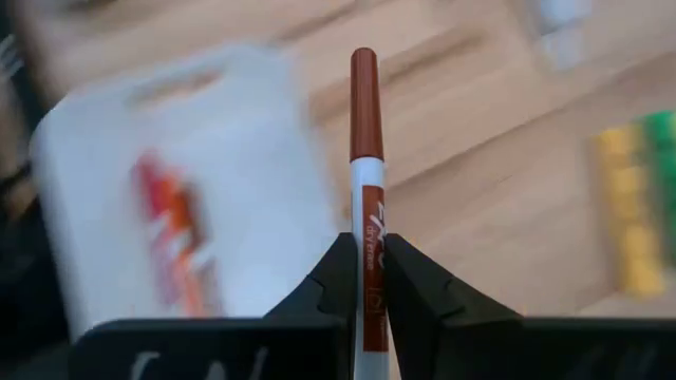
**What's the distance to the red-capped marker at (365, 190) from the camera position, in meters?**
Roughly 0.105 m

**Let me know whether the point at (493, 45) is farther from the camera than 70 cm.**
No

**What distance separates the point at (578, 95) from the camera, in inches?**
Roughly 10.4 in

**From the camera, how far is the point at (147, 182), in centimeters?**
Roughly 25.8 cm

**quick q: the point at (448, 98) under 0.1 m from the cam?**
No

